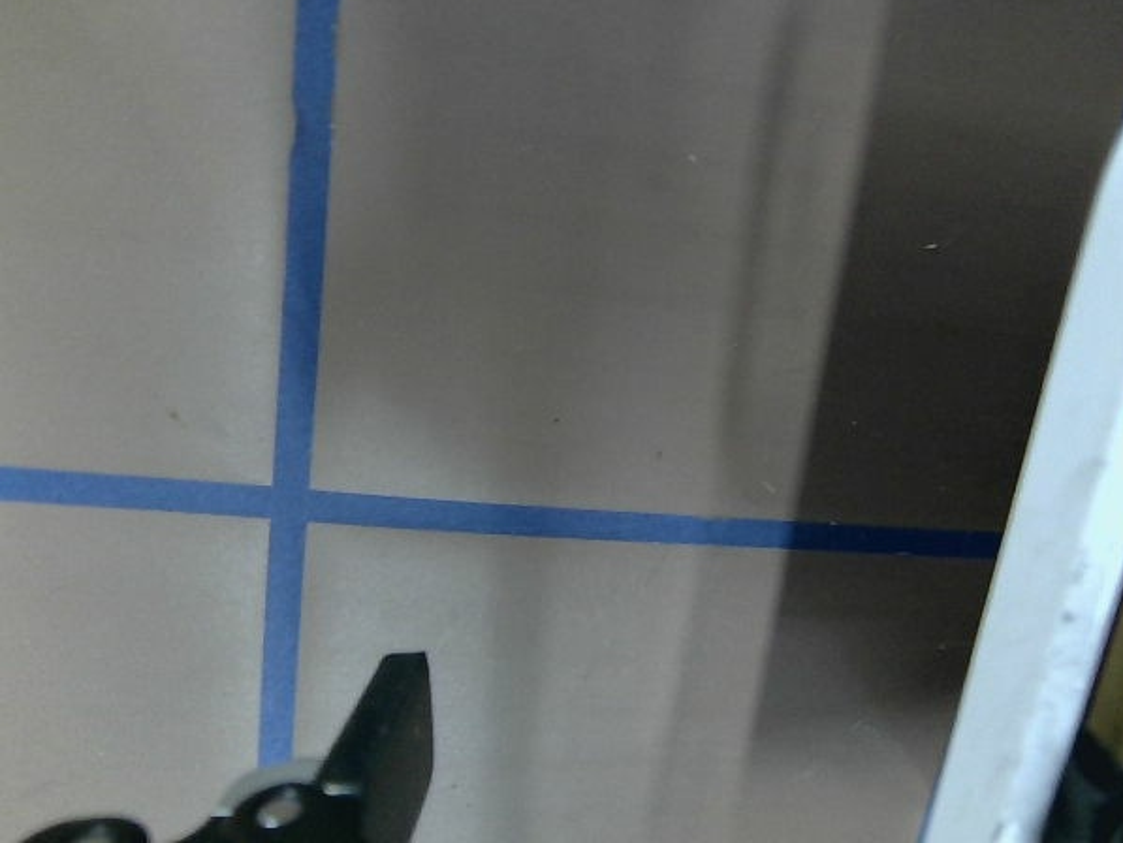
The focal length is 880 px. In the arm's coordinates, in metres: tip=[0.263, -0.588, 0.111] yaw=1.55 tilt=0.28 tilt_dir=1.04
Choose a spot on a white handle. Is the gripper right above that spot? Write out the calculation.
White handle: at (1073, 507)
Going straight down, the gripper lands at: (572, 396)
Offset right in the picture ~ 0.040 m
Offset up in the picture ~ 0.035 m (as if seen from straight overhead; perspective puts the point's pixel below the landing spot)
Picture right, in the arm's axes = (cos(yaw), sin(yaw)) = (cos(1.55), sin(1.55)) = (0.021, 1.000)
Picture up, in the arm's axes = (-sin(yaw), cos(yaw)) = (-1.000, 0.021)
Move = offset right * picture right + offset up * picture up = 0.040 * (0.021, 1.000) + 0.035 * (-1.000, 0.021) = (-0.034, 0.041) m
New position = tip + move = (0.263, -0.588) + (-0.034, 0.041) = (0.229, -0.547) m
Distance to move = sqrt((-0.034)**2 + 0.041**2) = 0.053 m
Lined up (within 0.02 m)? 0.053 >= 0.02, so no
